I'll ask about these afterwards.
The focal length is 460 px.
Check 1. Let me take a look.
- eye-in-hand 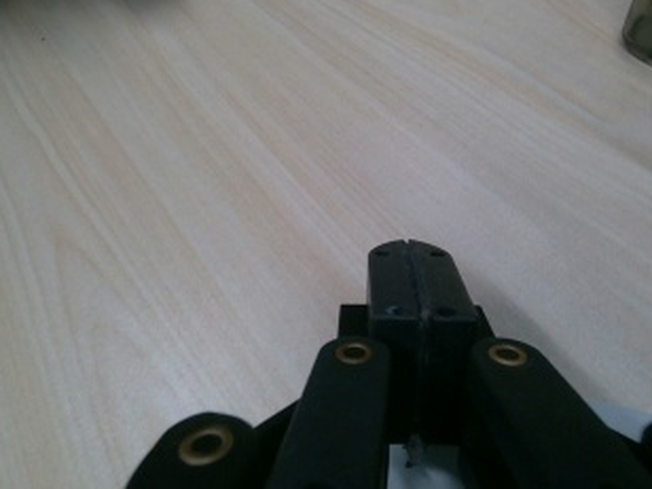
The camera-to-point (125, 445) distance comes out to 130 millimetres.
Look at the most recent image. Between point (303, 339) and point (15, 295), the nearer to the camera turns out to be point (303, 339).
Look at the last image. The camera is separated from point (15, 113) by 209 millimetres.
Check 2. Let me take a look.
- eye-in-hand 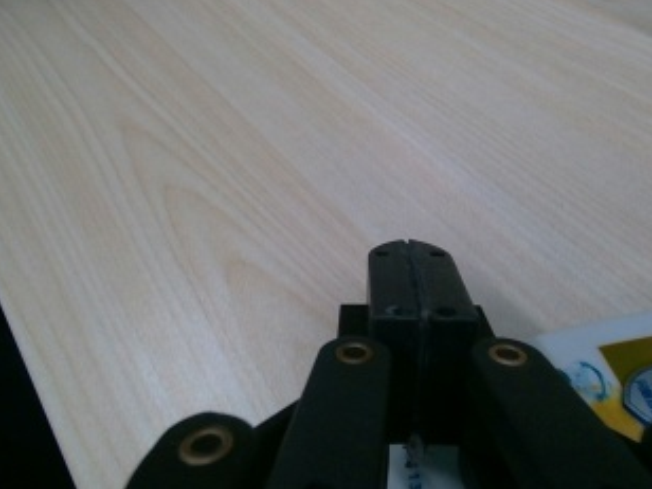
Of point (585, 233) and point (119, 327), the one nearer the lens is point (585, 233).
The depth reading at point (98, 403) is 139 millimetres.
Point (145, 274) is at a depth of 155 millimetres.
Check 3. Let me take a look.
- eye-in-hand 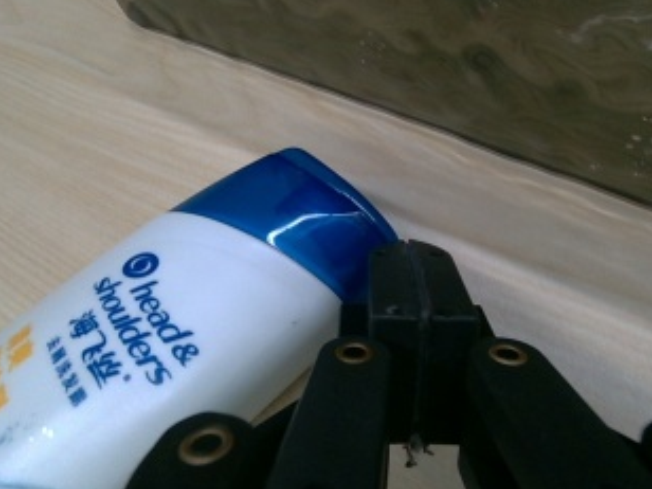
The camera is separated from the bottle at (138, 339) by 99 millimetres.
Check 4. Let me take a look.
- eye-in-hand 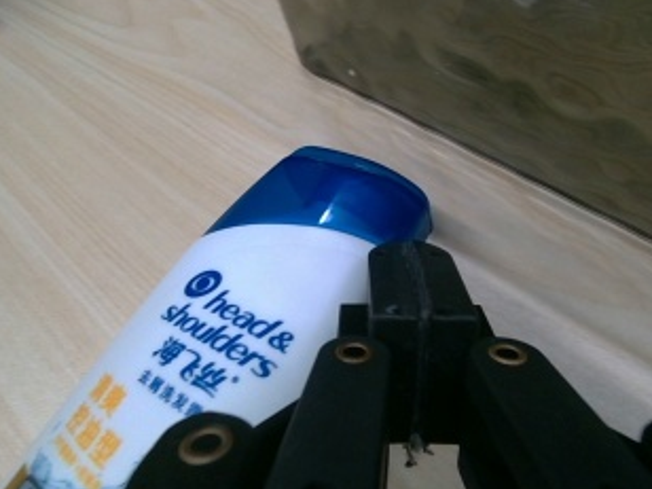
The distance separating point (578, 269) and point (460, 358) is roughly 71 millimetres.
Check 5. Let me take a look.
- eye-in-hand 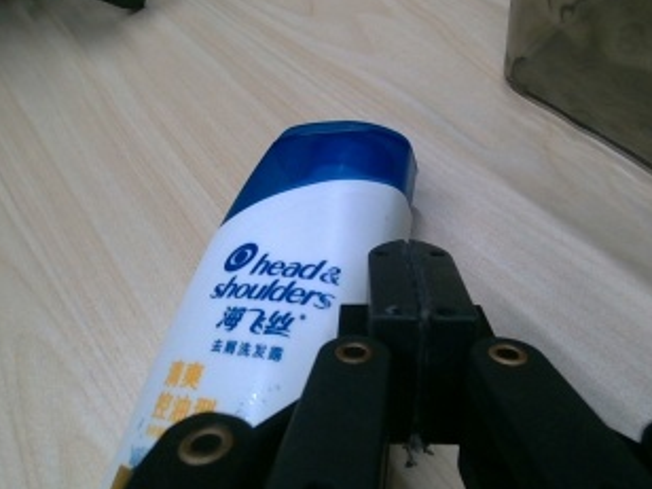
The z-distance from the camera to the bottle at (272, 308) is 106 millimetres.
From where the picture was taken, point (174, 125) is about 197 millimetres away.
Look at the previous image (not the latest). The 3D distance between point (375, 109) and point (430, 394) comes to 118 millimetres.
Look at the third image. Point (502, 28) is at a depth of 101 millimetres.
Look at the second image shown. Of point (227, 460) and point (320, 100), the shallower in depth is point (227, 460).
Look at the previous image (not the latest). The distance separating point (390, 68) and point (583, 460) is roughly 124 millimetres.
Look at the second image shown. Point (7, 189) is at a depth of 189 millimetres.
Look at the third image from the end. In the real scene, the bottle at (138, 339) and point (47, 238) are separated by 83 millimetres, point to point.
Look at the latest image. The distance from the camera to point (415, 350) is 74 millimetres.
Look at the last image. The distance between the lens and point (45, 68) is 238 millimetres.
